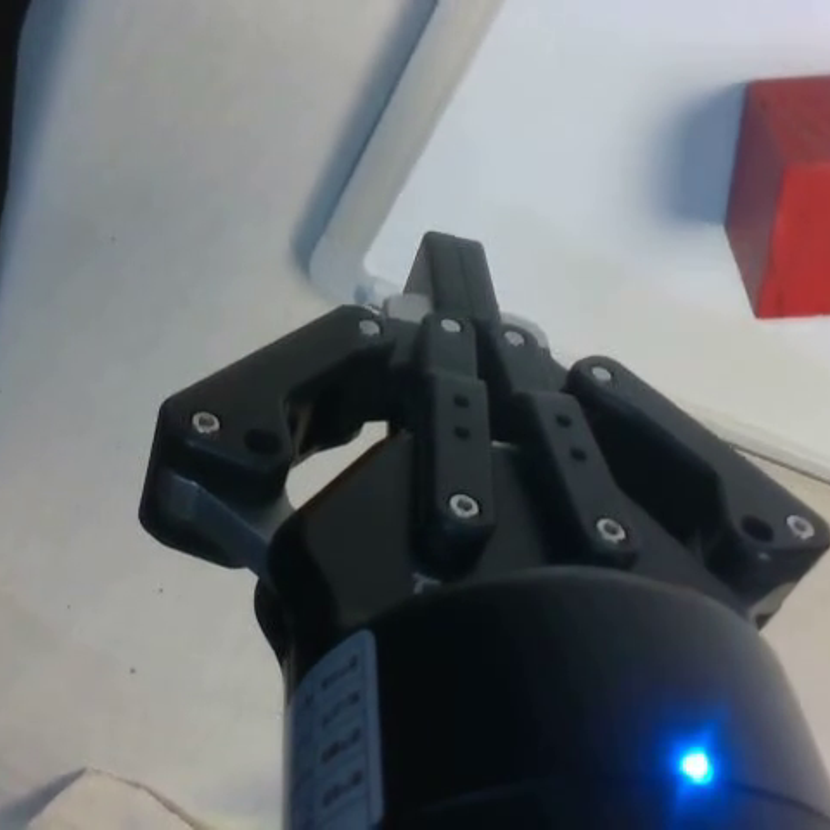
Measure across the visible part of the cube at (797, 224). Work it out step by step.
Actual size ~ 7.0 cm
Opposite edges: (797, 78), (797, 317)
Apparent size = 317 - 78 = 239 px
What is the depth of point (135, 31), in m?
0.320
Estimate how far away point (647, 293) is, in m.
0.364
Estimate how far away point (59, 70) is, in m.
0.332
